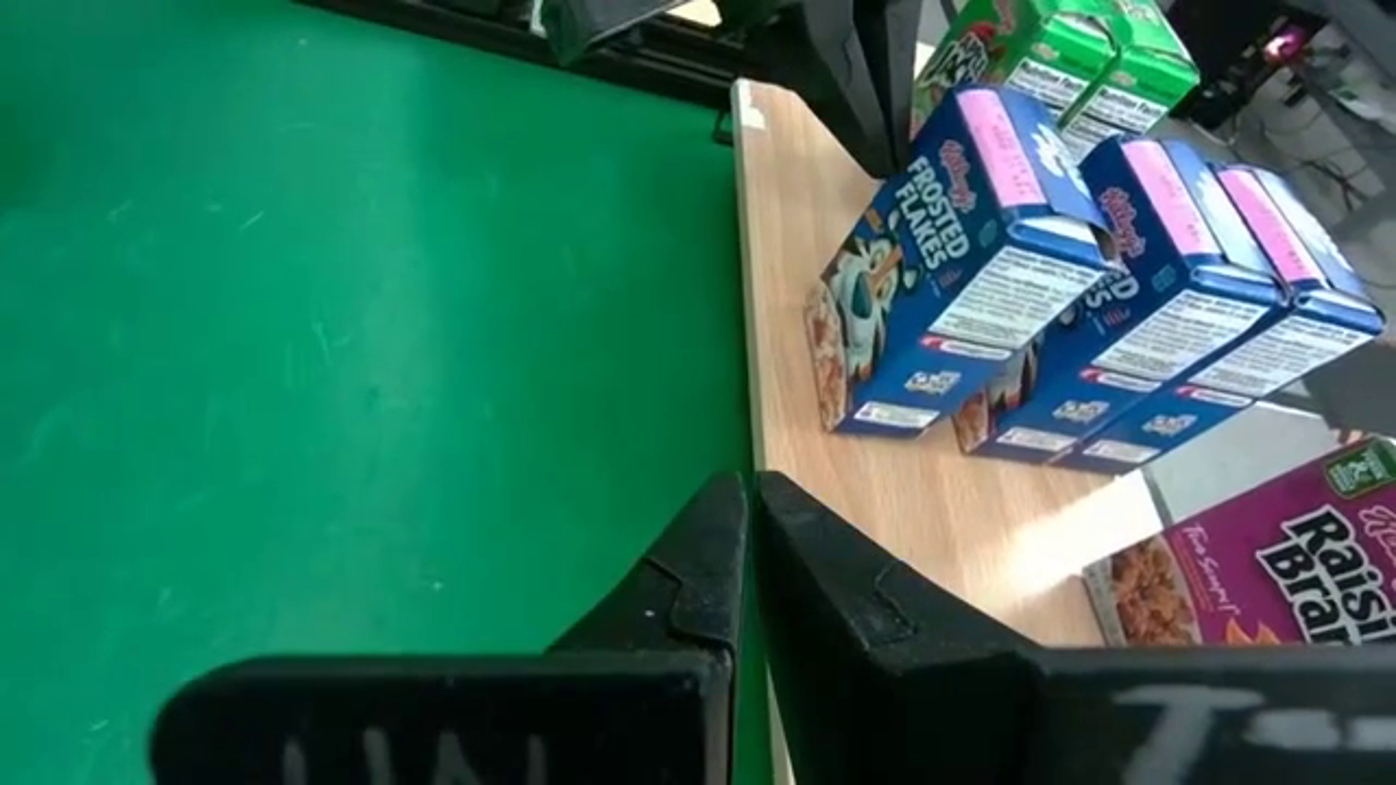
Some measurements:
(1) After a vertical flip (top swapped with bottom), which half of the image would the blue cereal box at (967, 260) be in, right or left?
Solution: right
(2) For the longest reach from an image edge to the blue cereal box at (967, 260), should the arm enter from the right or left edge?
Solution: left
